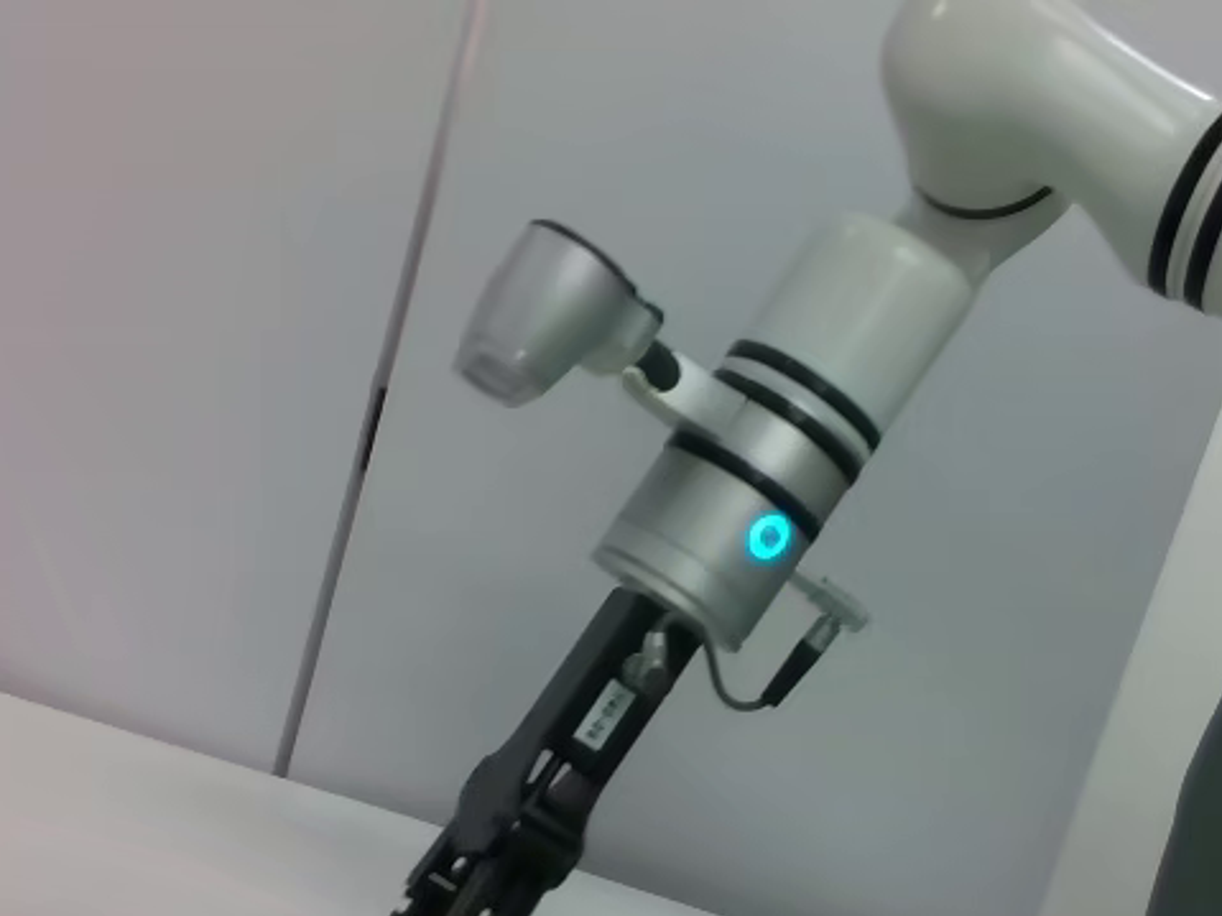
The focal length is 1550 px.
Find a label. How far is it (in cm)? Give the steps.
Position in the image: (616, 700)
Endpoints: (584, 746), (624, 687)
Size in the image = sqrt((624 - 584)^2 + (746 - 687)^2) = 71 px
Actual size: about 2.1 cm
Depth = focal length * actual size / size in the image = 1550 * 2.1 / 71 = 45.8 cm
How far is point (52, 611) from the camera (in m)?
0.778
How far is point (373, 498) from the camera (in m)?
0.761
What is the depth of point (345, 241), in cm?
73.8
